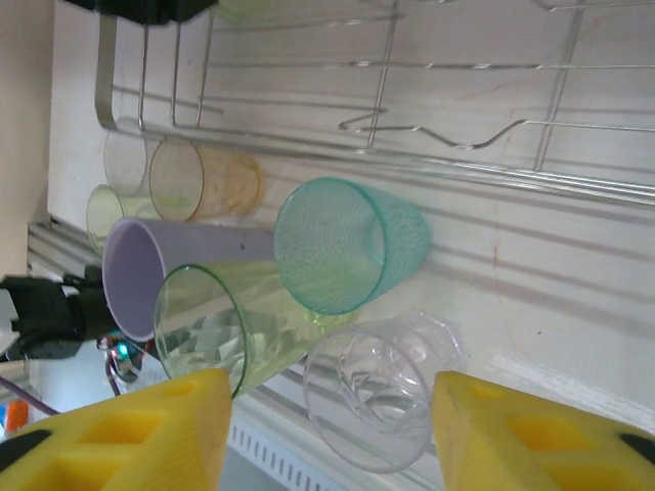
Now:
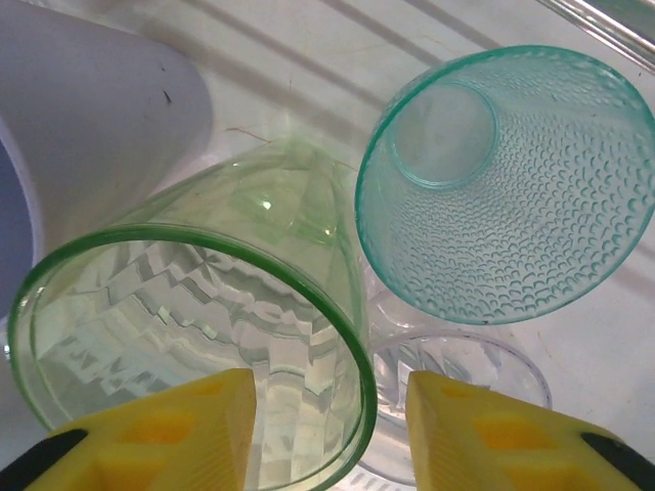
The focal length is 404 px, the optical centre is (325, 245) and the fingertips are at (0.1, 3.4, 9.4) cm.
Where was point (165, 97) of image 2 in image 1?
[240, 246]
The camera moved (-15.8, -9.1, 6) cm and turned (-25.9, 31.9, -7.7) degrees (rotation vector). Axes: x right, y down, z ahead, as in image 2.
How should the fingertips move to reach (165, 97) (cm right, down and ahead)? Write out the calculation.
Match in image 1: (240, 246)
Lens distortion: small
Corrected for the turn = (240, 246) rotated by (25.9, -31.9, 7.7) degrees = (-89, -36)
Parallax in x = -89 - 165 = -254 px
Pixels from centre = -89 - 325 = -414 px
Depth = (focal length × move right - pixels from centre × move ahead) / parallax = (404 × (-15.8) - (-414) × 6) / (-254) = (-6383.2 - (-2484)) / (-254) = -3899.2 / (-254) = 15.4 cm
Right of the camera = (x - centre x) × depth / focal length = (165 - 325) × 15.4 / 404 = -6.1 cm
Down from the camera = (y - centre y) × depth / focal length = (97 - 245) × 15.4 / 404 = -5.6 cm
Offset = (right, down, depth) - fingertips = (-6.1, -5.6, 15.4) - (0.1, 3.4, 9.4) = (-6.2, -9.0, 6.0) cm
Would closing now pinch that exact spot? no
